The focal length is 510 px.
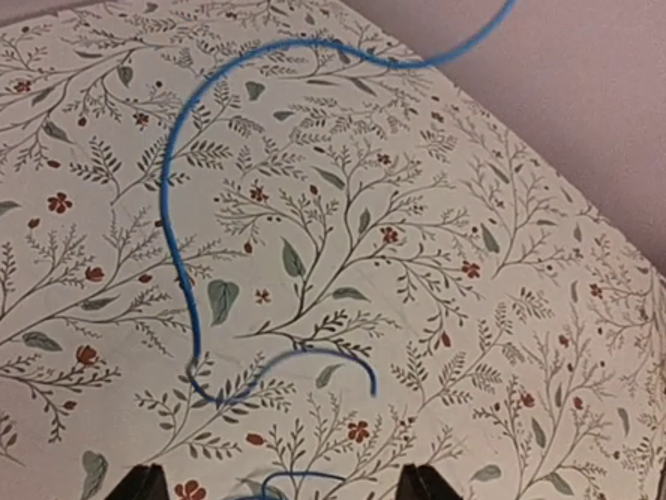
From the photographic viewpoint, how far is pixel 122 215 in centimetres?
31.3

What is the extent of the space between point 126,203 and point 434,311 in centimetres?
22.9

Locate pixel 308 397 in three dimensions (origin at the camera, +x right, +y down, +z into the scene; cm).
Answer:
(-1.3, 8.5, 28.9)

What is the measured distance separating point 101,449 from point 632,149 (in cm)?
64.3

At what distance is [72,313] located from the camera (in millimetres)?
261

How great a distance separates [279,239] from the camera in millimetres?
353

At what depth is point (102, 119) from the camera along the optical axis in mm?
356

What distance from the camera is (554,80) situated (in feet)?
1.941

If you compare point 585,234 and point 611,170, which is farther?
point 611,170

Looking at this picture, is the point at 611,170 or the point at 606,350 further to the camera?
the point at 611,170

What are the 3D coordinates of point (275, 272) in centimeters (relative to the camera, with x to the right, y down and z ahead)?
(-3.8, 1.5, 33.4)

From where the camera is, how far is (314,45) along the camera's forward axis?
54.1cm

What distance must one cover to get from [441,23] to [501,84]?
0.118m

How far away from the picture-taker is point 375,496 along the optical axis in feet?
0.874

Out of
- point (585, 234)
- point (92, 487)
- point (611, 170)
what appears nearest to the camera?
point (92, 487)

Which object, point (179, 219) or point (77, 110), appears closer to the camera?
point (179, 219)

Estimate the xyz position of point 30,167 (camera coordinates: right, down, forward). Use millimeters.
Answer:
(-206, -56, 305)

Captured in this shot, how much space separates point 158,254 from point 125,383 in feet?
0.293

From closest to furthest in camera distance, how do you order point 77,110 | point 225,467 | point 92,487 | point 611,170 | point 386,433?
point 92,487
point 225,467
point 386,433
point 77,110
point 611,170

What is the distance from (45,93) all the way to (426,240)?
1.087 feet

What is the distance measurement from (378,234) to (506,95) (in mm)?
371

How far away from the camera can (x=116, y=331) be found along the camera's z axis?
26.6 cm

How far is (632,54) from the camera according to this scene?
0.515 meters
